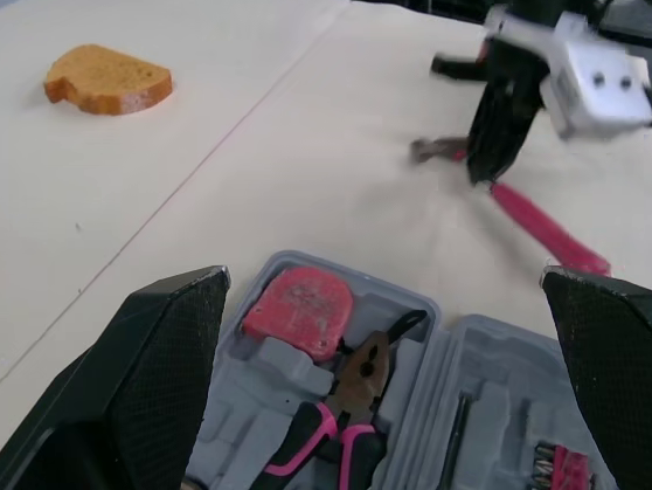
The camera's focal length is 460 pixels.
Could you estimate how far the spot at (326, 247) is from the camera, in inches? about 13.4 in
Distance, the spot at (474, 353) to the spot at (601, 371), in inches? about 8.0 in
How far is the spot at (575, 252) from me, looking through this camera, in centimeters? about 31.1 cm
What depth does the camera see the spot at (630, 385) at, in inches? about 2.7 in
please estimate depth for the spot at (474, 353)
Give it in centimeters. about 27.2 cm
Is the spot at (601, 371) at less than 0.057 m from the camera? no
